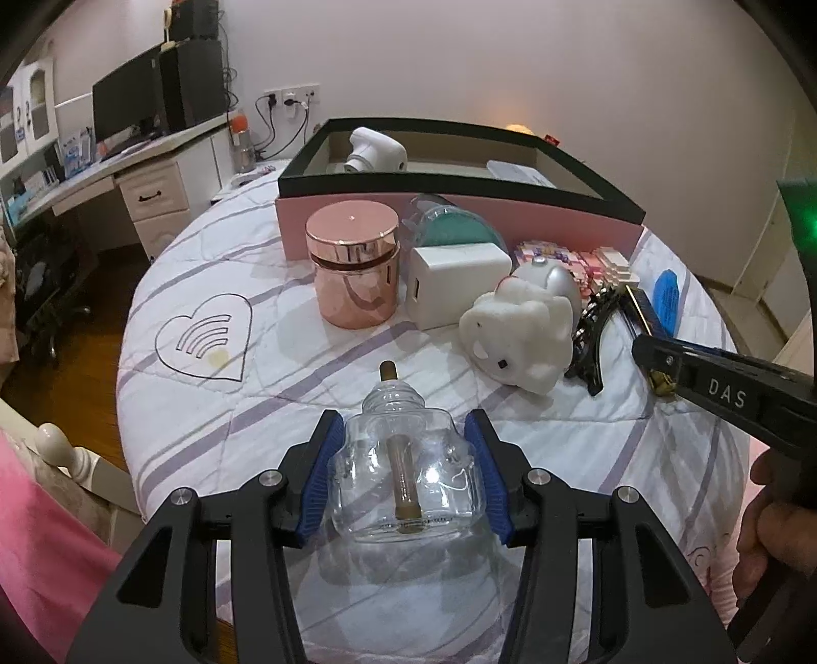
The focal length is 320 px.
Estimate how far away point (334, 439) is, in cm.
10.1
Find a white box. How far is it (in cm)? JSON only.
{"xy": [447, 277], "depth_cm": 14.6}
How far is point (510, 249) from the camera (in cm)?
20.8
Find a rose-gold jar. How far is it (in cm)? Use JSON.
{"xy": [353, 245], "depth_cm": 12.8}
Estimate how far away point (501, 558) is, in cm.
8.7
